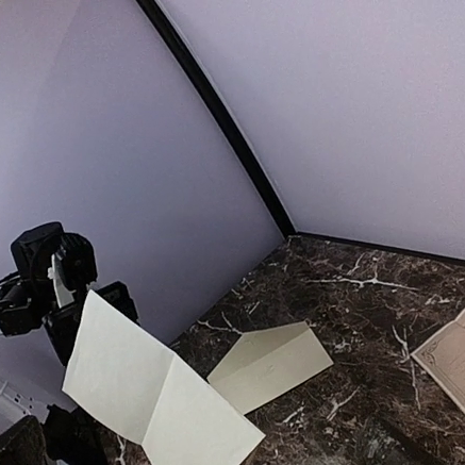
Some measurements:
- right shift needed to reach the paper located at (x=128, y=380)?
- nope
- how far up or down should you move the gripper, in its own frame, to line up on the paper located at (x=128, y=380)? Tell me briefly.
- Go 13.4 cm down.
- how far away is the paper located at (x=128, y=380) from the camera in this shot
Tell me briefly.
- Estimated at 29.3 cm.
